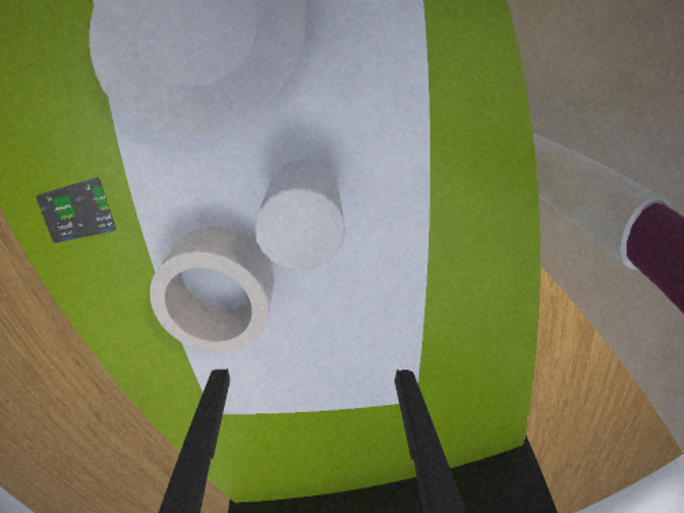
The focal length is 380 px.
From this vantage point, how far off is pixel (224,191)?
Options: 175 mm | 299 mm
=> 299 mm
Compute the norm of the vector from pixel (224,191) to the cylinder at (301,217).
Options: 61 mm | 100 mm
=> 100 mm
i need the depth for the card at (77,210)
Options: 293 mm | 172 mm
=> 293 mm
For the log: distance between the card at (77,210) and pixel (317,389)?
Options: 121 mm | 74 mm | 197 mm | 322 mm
=> 322 mm
